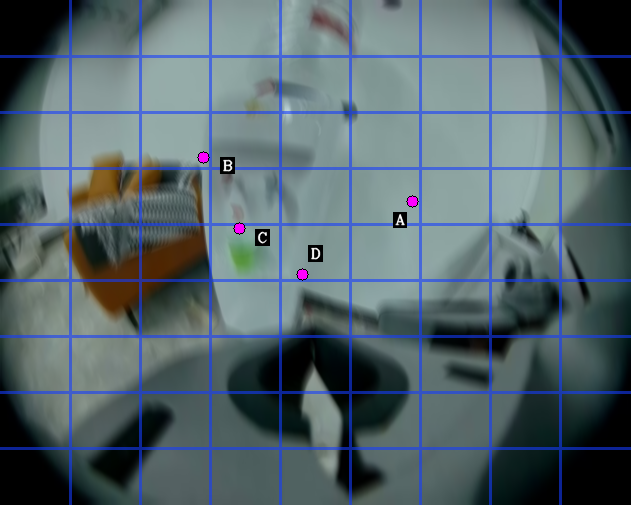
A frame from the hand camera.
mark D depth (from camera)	38 centimetres.
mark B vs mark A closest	Mark B.
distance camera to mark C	37 centimetres.
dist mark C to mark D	21 centimetres.
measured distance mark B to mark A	68 centimetres.
